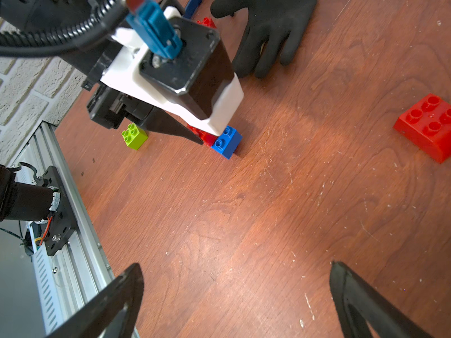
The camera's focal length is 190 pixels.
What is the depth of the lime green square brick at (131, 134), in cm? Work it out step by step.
Physical span ≈ 3.7 cm
Edge pixels: (126, 129), (142, 144)
Span in the image = √((142 - 126)² + (144 - 129)²) = 22 px
Depth = focal length × physical span / span in the image = 190 × 3.7 / 22 = 32.0 cm
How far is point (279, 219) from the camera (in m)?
0.205
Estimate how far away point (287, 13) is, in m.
0.259
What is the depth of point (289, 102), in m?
0.239
